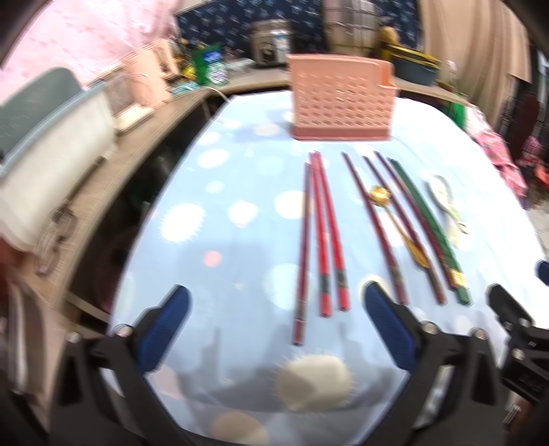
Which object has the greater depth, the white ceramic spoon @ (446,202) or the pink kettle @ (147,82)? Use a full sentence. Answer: Of the two, the white ceramic spoon @ (446,202) and the pink kettle @ (147,82), the farther is the pink kettle.
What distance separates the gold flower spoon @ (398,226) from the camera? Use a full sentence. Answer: The depth of the gold flower spoon @ (398,226) is 0.214 m.
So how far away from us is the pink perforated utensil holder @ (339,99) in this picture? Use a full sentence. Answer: The depth of the pink perforated utensil holder @ (339,99) is 0.283 m.
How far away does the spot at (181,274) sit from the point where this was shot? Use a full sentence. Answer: The spot at (181,274) sits 0.209 m from the camera.
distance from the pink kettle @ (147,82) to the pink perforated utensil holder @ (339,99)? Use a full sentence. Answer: In the real scene, the pink kettle @ (147,82) and the pink perforated utensil holder @ (339,99) are separated by 0.639 m, point to point.
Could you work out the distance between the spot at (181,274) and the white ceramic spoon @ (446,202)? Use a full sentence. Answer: As the crow flies, the spot at (181,274) to the white ceramic spoon @ (446,202) is 0.352 m.
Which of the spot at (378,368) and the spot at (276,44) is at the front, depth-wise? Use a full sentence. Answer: When the spot at (378,368) and the spot at (276,44) are compared by distance to the camera, the closer is the spot at (378,368).
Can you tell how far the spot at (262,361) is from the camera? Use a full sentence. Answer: Looking through the camera, the spot at (262,361) is about 0.147 m away.
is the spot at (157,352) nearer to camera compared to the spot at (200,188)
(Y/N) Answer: Y
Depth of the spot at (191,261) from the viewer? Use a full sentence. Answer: From where the picture was taken, the spot at (191,261) is about 0.217 m away.
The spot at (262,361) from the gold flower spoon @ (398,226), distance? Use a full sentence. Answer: The 3D distance between the spot at (262,361) and the gold flower spoon @ (398,226) comes to 0.200 m.
